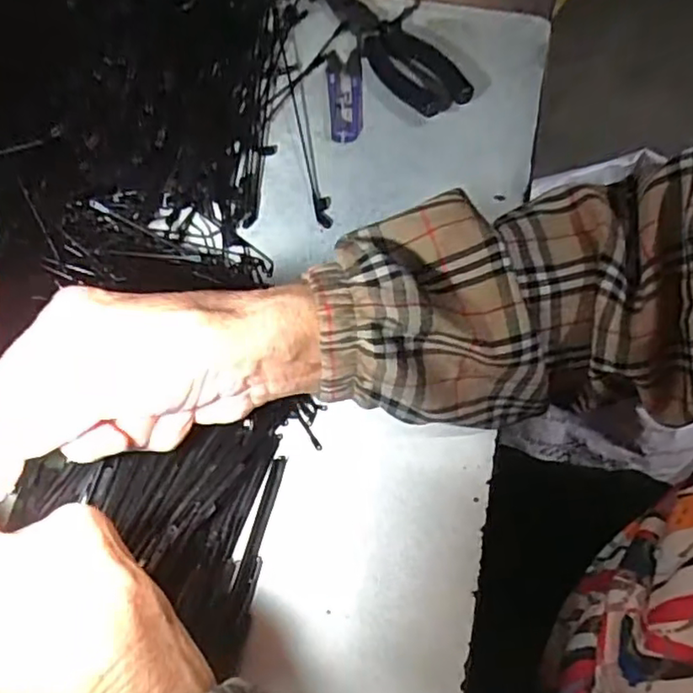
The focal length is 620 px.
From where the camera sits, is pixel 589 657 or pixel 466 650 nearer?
pixel 466 650

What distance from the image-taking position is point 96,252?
37.7 centimetres

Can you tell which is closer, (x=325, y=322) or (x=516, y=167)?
(x=325, y=322)

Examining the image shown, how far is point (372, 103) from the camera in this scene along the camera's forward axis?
0.49 meters

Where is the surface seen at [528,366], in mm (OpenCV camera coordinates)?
(84, 13, 290)

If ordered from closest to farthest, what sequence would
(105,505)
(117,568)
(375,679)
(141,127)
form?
(117,568) → (375,679) → (105,505) → (141,127)

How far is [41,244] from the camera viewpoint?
37.3cm

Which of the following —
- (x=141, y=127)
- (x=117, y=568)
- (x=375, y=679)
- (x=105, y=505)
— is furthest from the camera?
(x=141, y=127)

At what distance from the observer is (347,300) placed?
27.4cm

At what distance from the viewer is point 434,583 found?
285 mm

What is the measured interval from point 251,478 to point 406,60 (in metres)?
0.35

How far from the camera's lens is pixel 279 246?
411mm

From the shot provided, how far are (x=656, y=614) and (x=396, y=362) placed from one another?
7.26 inches

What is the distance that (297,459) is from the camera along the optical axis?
0.32m

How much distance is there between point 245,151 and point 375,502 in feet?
0.88

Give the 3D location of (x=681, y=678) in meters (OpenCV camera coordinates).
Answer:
(0.153, 0.152, 0.259)

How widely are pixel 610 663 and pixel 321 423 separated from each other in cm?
20.0

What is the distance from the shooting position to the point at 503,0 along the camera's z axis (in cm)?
56.5

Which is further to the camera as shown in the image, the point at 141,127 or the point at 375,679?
the point at 141,127

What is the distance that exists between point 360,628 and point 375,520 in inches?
2.16

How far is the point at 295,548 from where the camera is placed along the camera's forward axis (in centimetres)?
29.5

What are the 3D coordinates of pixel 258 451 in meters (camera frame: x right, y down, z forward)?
(-0.046, 0.058, 0.320)

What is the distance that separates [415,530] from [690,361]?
0.15 m
